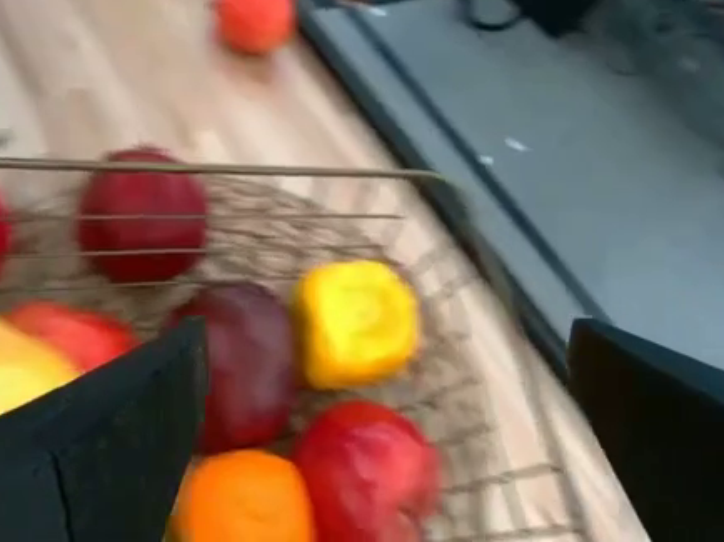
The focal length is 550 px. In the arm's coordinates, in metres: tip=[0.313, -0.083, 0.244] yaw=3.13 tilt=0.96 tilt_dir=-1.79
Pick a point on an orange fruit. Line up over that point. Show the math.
Orange fruit: at (242, 499)
Where the gripper would land: (261, 479)
Error right in the image ~ -0.008 m
Error up in the image ~ -0.009 m
Image right, in the arm's axes = (cos(yaw), sin(yaw)) = (cos(3.13), sin(3.13)) = (-1.000, 0.012)
Image up, in the arm's axes = (-sin(yaw), cos(yaw)) = (-0.012, -1.000)
Move = error right * image right + error up * image up = -0.008 * (-1.000, 0.012) + (-0.009) * (-0.012, -1.000) = (0.008, 0.009) m
New position = tip + move = (0.313, -0.083) + (0.008, 0.009) = (0.321, -0.074) m
Distance to move = sqrt(0.008**2 + 0.009**2) = 0.012 m
Lined up already (within 0.02 m)? 0.012 < 0.02, so yes
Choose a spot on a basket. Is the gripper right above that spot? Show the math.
Basket: at (279, 232)
Where the gripper would land: (261, 479)
Error right in the image ~ 0.008 m
Error up in the image ~ 0.184 m
Image right, in the arm's axes = (cos(yaw), sin(yaw)) = (cos(3.13), sin(3.13)) = (-1.000, 0.012)
Image up, in the arm's axes = (-sin(yaw), cos(yaw)) = (-0.012, -1.000)
Move = error right * image right + error up * image up = 0.008 * (-1.000, 0.012) + 0.184 * (-0.012, -1.000) = (-0.010, -0.184) m
New position = tip + move = (0.313, -0.083) + (-0.010, -0.184) = (0.303, -0.267) m
Distance to move = sqrt((-0.010)**2 + (-0.184)**2) = 0.184 m
Lined up (within 0.02 m)? 0.184 >= 0.02, so no
